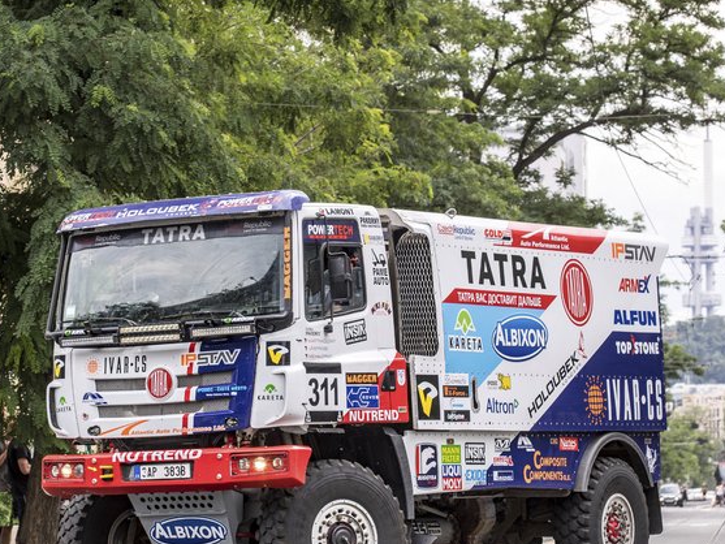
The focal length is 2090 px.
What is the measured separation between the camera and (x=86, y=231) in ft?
53.1

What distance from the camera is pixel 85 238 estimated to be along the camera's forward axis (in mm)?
16187

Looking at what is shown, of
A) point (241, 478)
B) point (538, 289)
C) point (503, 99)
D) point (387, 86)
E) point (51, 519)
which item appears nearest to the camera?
point (241, 478)

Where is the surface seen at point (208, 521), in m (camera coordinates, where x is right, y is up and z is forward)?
(-1.13, -1.84, 15.36)

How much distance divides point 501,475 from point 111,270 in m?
3.72

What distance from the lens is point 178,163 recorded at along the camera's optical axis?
20.5 m

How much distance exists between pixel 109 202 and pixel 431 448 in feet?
16.1

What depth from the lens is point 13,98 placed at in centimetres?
1938

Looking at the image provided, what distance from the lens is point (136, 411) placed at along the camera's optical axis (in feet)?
51.6

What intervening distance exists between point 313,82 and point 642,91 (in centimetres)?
1694

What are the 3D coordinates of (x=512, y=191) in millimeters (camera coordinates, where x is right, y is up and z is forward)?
(2857, 1528, 40052)

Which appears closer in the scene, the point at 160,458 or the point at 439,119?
the point at 160,458

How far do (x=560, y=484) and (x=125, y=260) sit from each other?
436cm

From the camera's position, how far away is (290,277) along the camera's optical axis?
15281 millimetres

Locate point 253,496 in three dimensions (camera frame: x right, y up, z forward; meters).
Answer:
(-0.81, -1.67, 15.49)

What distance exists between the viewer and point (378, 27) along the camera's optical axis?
2386 cm

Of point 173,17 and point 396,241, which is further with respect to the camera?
point 173,17

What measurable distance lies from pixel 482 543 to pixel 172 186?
4.94 m

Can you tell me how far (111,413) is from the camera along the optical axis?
15.8 metres

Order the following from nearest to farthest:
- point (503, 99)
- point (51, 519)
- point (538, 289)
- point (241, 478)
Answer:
point (241, 478) < point (538, 289) < point (51, 519) < point (503, 99)

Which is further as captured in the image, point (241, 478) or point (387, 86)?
point (387, 86)

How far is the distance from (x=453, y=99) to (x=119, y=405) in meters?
23.9

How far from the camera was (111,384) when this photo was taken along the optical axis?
51.9 feet
